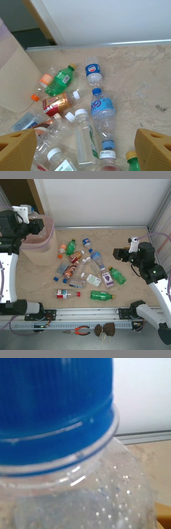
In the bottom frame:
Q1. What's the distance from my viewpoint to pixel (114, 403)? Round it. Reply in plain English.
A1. The depth is 73 centimetres.

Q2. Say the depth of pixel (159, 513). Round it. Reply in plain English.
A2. I'd estimate 8 centimetres.

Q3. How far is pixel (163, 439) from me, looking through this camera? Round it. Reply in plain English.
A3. Approximately 86 centimetres.

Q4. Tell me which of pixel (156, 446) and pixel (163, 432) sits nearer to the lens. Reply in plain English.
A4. It's pixel (156, 446).

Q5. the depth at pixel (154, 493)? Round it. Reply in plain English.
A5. Somewhere near 67 centimetres.

